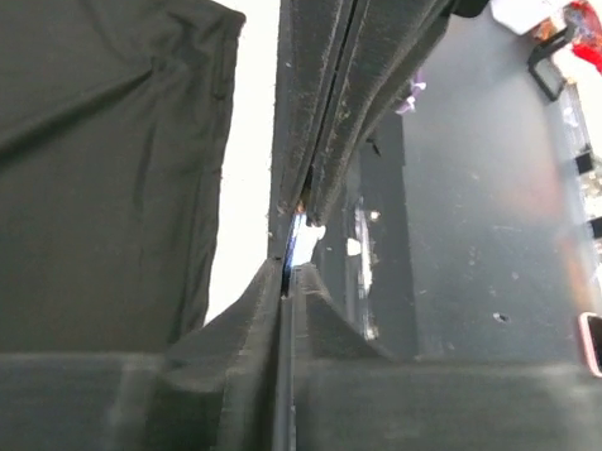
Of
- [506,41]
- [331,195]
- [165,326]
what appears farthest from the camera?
[506,41]

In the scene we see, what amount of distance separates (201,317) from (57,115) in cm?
17.0

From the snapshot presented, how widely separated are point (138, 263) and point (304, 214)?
22.9cm

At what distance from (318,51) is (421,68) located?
54.2 cm

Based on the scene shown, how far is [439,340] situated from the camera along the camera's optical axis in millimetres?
475

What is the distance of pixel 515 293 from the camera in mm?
569

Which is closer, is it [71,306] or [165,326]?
[71,306]

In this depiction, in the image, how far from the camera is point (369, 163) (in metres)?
0.50

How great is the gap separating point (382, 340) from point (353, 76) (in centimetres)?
35.4

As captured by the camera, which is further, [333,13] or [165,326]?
[165,326]

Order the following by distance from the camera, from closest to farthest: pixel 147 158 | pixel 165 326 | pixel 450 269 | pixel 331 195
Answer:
pixel 331 195 → pixel 165 326 → pixel 147 158 → pixel 450 269

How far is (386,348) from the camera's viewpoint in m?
0.44

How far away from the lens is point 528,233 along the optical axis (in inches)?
24.64

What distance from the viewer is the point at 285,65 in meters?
0.48

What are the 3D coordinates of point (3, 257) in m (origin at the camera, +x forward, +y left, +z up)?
(0.293, 0.175, -0.019)

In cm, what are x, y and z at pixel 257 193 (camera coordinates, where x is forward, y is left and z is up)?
(41.2, 3.6, 2.6)

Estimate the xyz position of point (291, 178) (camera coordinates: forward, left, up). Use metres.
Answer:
(0.132, 0.002, 0.013)

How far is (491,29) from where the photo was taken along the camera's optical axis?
0.76 meters

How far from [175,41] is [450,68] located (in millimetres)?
393

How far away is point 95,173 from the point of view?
339mm

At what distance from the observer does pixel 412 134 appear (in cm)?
55.6

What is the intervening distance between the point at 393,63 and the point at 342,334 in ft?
0.20

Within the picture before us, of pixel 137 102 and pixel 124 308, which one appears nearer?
pixel 124 308
